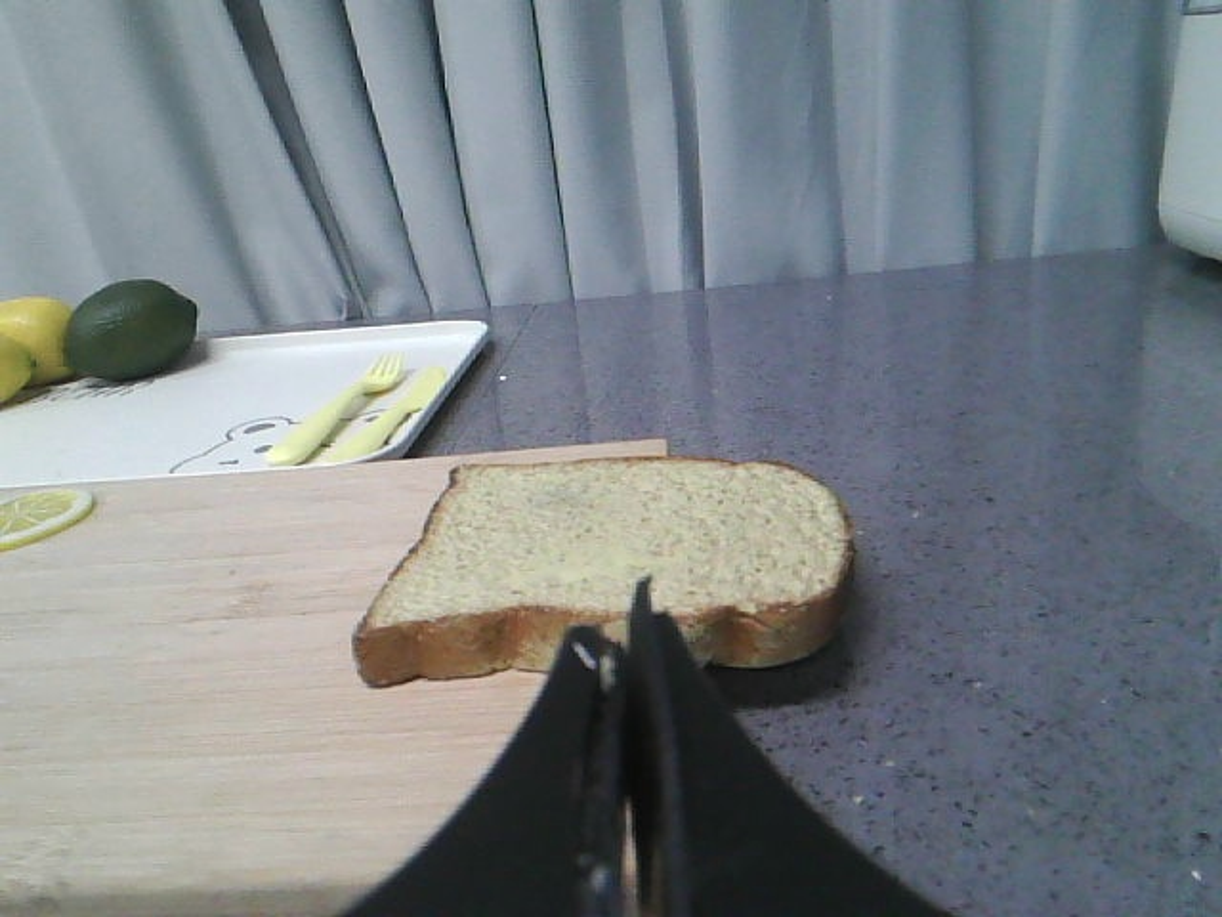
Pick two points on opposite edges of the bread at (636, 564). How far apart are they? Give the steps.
Real size ≈ 14.0 cm
Edges: (390, 577), (852, 553)
Size in pixels = √((852 - 390)² + (577 - 553)²) = 463 px
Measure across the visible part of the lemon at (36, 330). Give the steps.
Real size ≈ 6.2 cm
Edges: (36, 297), (36, 384)
Size in pixels = 384 - 297 = 87 px
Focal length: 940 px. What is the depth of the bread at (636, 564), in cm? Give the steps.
Distance from the camera = focal length × real size / size in pixels = 940 × 14.0 / 463 = 28.4 cm
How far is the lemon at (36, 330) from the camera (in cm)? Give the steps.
Distance from the camera = focal length × real size / size in pixels = 940 × 6.2 / 87 = 67.0 cm
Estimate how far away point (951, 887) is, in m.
0.20
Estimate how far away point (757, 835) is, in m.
0.07
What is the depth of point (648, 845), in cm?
8.9
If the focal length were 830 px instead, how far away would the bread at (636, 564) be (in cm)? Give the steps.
Distance from the camera = focal length × real size / size in pixels = 830 × 14.0 / 463 = 25.1 cm
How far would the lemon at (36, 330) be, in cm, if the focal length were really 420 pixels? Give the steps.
Distance from the camera = focal length × real size / size in pixels = 420 × 6.2 / 87 = 29.9 cm
